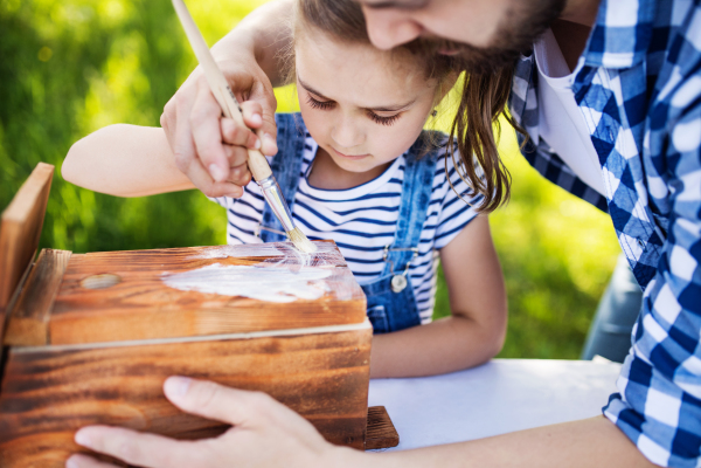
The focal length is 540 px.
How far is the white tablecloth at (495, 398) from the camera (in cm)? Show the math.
Edges: (368, 405), (620, 364)
Physical size ≈ 37.2 cm
Apparent size = √((620 − 368)² + (405 − 364)²) = 255 px
Distance from the camera = focal length × physical size ÷ apparent size = 540 × 37.2 ÷ 255 = 78.8 cm
